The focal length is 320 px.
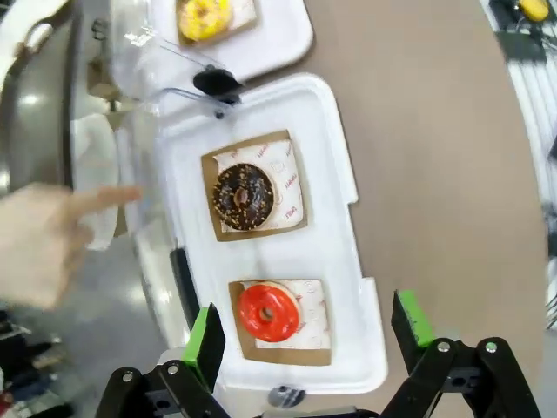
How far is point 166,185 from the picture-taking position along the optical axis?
0.483m

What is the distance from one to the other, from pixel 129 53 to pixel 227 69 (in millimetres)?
229

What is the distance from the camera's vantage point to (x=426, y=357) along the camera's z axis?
8.4 centimetres

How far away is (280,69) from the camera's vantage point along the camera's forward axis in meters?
0.425

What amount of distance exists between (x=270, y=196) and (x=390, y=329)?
9.82 inches

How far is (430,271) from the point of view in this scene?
374mm

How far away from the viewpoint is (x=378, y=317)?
0.385 meters

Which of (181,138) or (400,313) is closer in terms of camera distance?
(400,313)

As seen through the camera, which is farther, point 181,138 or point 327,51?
point 181,138

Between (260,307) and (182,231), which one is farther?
(182,231)

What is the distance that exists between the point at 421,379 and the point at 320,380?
0.408 m

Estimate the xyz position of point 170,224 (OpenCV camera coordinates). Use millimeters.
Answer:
(-174, 18, 493)

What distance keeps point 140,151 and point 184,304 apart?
0.345 meters

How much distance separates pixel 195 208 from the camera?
49.4cm

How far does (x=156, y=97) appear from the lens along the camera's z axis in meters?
0.495

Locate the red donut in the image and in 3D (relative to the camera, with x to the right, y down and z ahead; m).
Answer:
(266, 313), at (-0.015, 0.144, 0.440)

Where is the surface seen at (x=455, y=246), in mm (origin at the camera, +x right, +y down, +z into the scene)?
(229, 42, 359)

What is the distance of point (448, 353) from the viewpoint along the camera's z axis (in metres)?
0.084
